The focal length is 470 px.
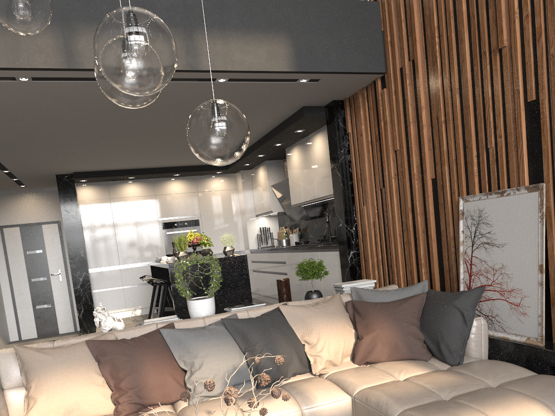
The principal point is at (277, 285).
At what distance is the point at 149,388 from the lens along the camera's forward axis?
9.17ft

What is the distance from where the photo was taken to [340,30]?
4.03 metres

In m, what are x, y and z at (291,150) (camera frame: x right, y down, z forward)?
(0.20, -1.86, 6.57)

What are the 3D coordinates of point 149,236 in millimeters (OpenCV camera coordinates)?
(-2202, -829, 8151)

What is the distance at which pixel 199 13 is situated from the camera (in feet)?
11.9

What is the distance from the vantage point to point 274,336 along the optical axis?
10.3 ft

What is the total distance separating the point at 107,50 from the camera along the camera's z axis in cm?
131

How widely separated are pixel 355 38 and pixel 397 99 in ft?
2.07

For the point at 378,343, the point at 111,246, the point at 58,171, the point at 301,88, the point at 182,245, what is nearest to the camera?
the point at 378,343

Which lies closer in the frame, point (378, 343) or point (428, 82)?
point (378, 343)

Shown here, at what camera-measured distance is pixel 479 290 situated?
122 inches

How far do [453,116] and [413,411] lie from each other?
2.32 meters

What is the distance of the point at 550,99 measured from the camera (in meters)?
2.79

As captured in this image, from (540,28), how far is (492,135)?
0.66m

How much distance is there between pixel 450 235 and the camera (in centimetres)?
370

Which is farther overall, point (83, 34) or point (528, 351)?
point (83, 34)

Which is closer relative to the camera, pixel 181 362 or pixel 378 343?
pixel 181 362

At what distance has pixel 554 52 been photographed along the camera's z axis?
271cm

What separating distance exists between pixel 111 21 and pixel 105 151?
5.18 m

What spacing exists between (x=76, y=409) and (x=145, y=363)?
1.48 ft

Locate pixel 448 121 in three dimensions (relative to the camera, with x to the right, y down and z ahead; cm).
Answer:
(128, -123, 356)

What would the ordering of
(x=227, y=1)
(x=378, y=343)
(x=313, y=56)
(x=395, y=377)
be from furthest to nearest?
(x=313, y=56)
(x=227, y=1)
(x=378, y=343)
(x=395, y=377)

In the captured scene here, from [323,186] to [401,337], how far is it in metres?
3.06
